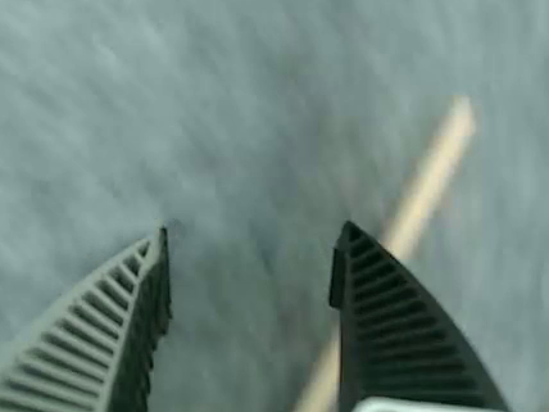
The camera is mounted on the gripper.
[INFO] more distant of the surface at (54, 130) / the surface at (504, 195): The surface at (504, 195).
[INFO] the surface at (518, 274) camera distance: 6.8 inches.
[INFO] the surface at (323, 36) distance from lens: 5.3 inches.
[INFO] direct distance the surface at (299, 344)–the surface at (504, 195): 2.8 inches.
[INFO] the surface at (454, 247) distance from viewpoint: 6.3 inches.
[INFO] viewer distance to the surface at (299, 344): 5.7 inches.
[INFO] the surface at (449, 334) range from camera: 3.7 inches.
[INFO] true distance the surface at (54, 130) to the surface at (449, 334): 3.2 inches.
